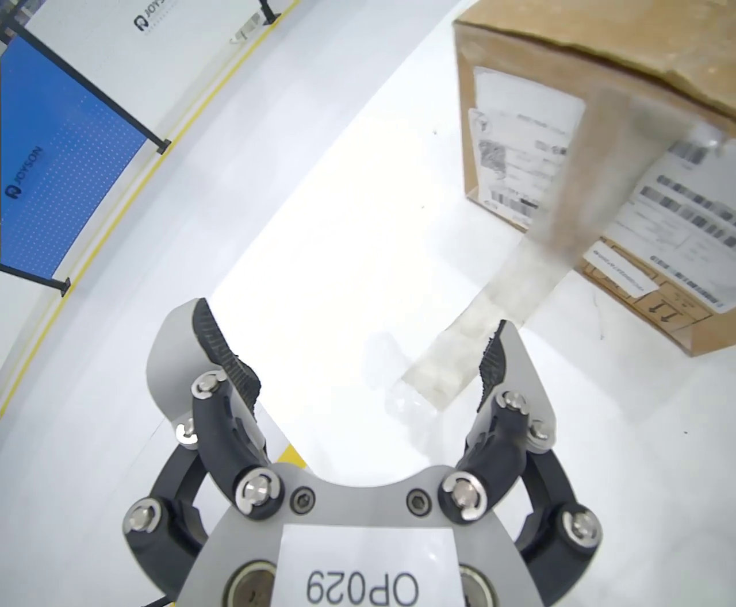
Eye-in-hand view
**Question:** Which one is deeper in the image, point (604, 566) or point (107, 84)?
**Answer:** I'd go with point (107, 84).

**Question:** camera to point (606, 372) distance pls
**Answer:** About 0.7 ft.

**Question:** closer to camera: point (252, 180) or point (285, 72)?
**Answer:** Point (252, 180) sits closer.

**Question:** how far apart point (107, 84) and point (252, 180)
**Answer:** Somewhere around 4.5 ft.

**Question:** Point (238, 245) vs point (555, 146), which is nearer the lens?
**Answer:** Closer: point (555, 146)

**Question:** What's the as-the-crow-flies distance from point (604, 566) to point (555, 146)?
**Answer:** ~1.0 ft

